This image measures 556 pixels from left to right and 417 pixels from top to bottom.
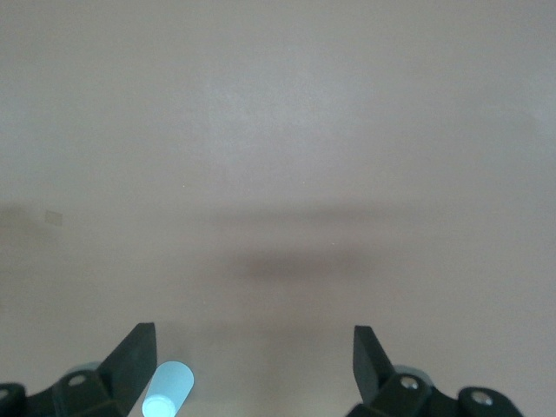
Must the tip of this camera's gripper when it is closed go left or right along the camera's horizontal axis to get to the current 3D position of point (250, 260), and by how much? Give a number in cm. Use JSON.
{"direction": "left", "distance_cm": 4.1}

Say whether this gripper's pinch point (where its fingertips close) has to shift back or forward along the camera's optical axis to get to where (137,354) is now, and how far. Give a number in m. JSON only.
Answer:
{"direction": "back", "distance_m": 0.033}

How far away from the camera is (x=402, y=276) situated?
1.956 feet

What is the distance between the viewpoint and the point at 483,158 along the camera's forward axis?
561 millimetres

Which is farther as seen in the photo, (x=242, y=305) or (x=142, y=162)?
(x=242, y=305)

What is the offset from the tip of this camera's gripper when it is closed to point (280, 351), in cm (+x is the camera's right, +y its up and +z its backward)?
(1.1, -20.4, -45.9)

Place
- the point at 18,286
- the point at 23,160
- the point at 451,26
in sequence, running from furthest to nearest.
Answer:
the point at 18,286
the point at 23,160
the point at 451,26

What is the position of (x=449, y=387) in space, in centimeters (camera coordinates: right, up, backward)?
(32.1, -33.6, -63.1)

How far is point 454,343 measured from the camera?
616mm

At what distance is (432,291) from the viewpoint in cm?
60.0

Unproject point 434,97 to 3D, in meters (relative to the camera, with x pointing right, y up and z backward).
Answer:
(0.253, 0.183, -0.546)

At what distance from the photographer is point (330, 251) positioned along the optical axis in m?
0.590

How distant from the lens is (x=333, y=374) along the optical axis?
63.0 cm

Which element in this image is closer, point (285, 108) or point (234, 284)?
point (285, 108)

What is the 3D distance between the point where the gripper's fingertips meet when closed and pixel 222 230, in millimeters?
433

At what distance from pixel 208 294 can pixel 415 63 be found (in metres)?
0.525

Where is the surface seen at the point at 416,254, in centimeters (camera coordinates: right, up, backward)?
(24.0, -7.9, -58.9)

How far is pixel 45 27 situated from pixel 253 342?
25.05 inches

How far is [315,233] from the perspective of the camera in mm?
585

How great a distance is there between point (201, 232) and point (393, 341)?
405mm

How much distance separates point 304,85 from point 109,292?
1.642 ft

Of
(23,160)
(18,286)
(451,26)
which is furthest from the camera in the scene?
(18,286)

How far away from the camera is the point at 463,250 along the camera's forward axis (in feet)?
1.925

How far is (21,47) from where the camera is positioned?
0.540 meters

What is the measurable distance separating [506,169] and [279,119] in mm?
393

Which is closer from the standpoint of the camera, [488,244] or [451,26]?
[451,26]

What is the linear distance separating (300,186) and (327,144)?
3.25 inches
